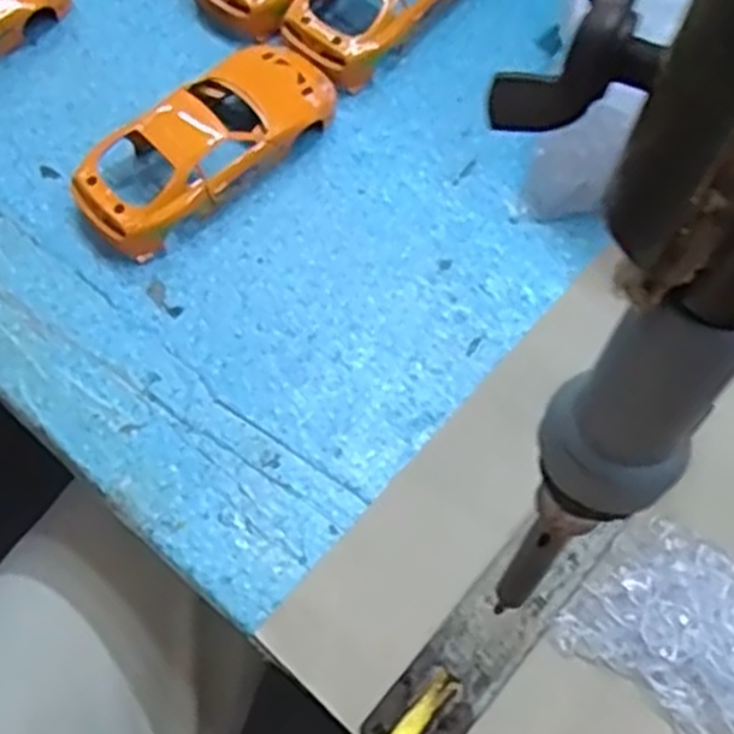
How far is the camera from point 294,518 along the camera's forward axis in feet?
1.188

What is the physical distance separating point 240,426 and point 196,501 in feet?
0.116

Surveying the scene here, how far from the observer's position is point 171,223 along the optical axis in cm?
39.8

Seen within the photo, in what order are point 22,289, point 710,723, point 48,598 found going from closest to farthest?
point 710,723
point 22,289
point 48,598

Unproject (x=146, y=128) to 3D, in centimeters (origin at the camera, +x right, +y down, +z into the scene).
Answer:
(-10.1, -10.9, 41.0)

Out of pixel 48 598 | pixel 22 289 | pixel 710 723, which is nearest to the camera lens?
pixel 710 723

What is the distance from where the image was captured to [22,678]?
42.0 centimetres

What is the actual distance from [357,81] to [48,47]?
0.159 m

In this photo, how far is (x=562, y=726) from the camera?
0.340m

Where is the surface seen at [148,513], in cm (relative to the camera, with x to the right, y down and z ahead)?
(-8.6, 5.7, 35.9)

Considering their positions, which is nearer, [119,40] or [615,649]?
[615,649]

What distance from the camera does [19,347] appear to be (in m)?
0.383

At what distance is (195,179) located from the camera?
0.397 m

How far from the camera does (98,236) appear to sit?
40.6cm

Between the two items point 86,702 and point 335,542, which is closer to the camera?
point 335,542

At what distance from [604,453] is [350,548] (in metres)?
0.221

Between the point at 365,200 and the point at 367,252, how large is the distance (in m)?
0.027

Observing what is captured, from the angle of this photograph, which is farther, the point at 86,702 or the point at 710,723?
the point at 86,702

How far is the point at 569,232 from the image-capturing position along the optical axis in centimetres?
42.4

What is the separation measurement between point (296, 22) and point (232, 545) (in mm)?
249

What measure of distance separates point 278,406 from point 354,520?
0.056m

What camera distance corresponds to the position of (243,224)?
41.5 centimetres

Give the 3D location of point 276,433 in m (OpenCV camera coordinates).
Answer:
(-0.037, 0.027, 0.376)
